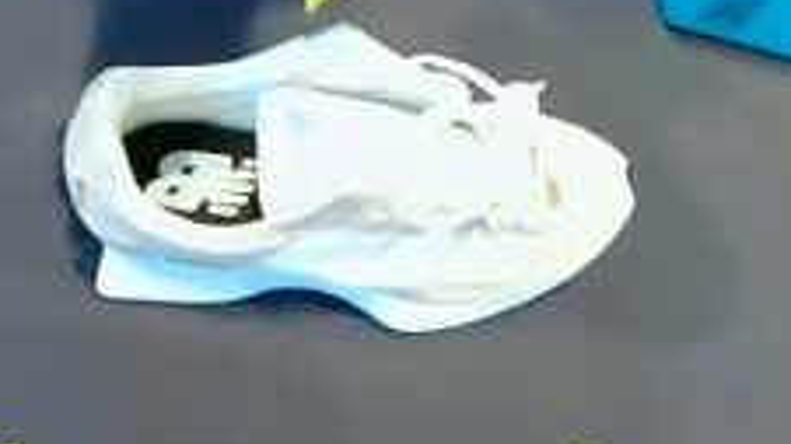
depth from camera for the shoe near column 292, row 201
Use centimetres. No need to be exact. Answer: 31 cm.
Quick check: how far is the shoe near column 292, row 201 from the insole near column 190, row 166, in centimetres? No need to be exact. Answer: 7 cm.
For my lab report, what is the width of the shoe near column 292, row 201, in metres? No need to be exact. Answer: 0.12 m.
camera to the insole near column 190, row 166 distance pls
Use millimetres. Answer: 353 mm.
